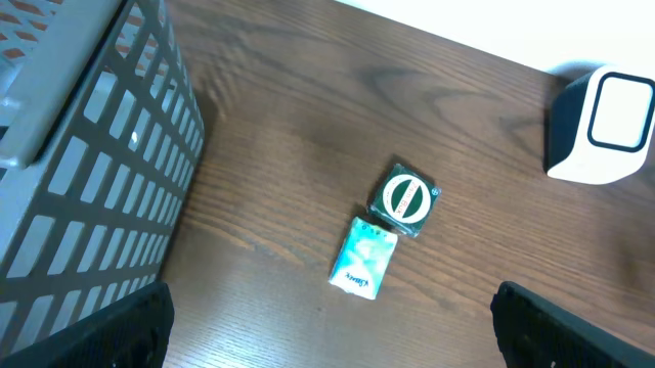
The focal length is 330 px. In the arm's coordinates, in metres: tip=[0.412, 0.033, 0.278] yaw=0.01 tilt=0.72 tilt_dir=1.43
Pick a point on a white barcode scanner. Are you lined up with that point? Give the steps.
White barcode scanner: at (601, 110)
Going straight down, the gripper lands at: (296, 279)
Offset right in the image ≈ 0.333 m
Offset up in the image ≈ 0.186 m
Image right, in the arm's axes = (cos(yaw), sin(yaw)) = (cos(0.01), sin(0.01)) = (1.000, 0.010)
Image up, in the arm's axes = (-sin(yaw), cos(yaw)) = (-0.010, 1.000)
Move = offset right · image right + offset up · image up = 0.333 · (1.000, 0.010) + 0.186 · (-0.010, 1.000) = (0.331, 0.189) m
New position = tip + move = (0.412, 0.033) + (0.331, 0.189) = (0.743, 0.222) m
Length of the move = √(0.331² + 0.189²) = 0.381 m
Lined up (within 0.02 m)? 0.381 ≥ 0.02, so no
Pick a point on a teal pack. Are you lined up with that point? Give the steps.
Teal pack: at (369, 243)
Going straight down, the gripper lands at: (296, 279)
Offset right in the image ≈ 0.076 m
Offset up in the image ≈ 0.038 m
Image right, in the arm's axes = (cos(yaw), sin(yaw)) = (cos(0.01), sin(0.01)) = (1.000, 0.010)
Image up, in the arm's axes = (-sin(yaw), cos(yaw)) = (-0.010, 1.000)
Move = offset right · image right + offset up · image up = 0.076 · (1.000, 0.010) + 0.038 · (-0.010, 1.000) = (0.076, 0.039) m
New position = tip + move = (0.412, 0.033) + (0.076, 0.039) = (0.488, 0.072) m
Length of the move = √(0.076² + 0.039²) = 0.085 m
Lined up (within 0.02 m)? 0.085 ≥ 0.02, so no
